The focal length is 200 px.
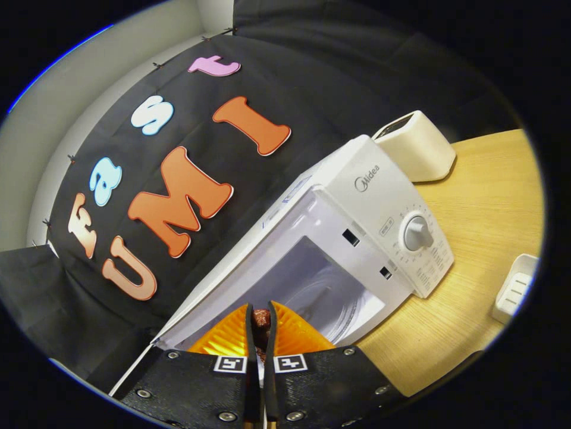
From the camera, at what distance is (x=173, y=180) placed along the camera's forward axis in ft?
2.059

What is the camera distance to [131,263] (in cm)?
61.3

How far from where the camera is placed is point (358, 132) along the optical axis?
736 millimetres

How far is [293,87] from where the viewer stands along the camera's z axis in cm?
69.4

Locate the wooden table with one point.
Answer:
(476, 196)

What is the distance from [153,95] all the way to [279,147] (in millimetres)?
738

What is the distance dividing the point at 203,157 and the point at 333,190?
2.104ft

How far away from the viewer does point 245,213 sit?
682mm

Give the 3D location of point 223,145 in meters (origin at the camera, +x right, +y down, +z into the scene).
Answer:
(-0.228, -0.302, 0.660)

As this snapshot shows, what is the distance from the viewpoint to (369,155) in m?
0.160

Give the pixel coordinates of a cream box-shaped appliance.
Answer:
(414,146)

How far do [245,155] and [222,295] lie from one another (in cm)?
61.3

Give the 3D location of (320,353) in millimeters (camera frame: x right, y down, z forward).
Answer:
(19, 68, 62)

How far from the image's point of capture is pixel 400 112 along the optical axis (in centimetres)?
68.5

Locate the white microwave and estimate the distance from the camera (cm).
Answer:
(381, 202), 16.2 cm

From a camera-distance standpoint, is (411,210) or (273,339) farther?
(411,210)

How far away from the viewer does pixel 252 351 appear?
67 mm

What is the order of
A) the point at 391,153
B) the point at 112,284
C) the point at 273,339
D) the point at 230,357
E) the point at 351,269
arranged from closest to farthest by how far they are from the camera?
1. the point at 230,357
2. the point at 273,339
3. the point at 351,269
4. the point at 391,153
5. the point at 112,284

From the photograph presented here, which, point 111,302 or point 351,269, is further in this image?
point 111,302

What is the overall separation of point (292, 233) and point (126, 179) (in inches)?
32.75

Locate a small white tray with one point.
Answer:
[515, 289]
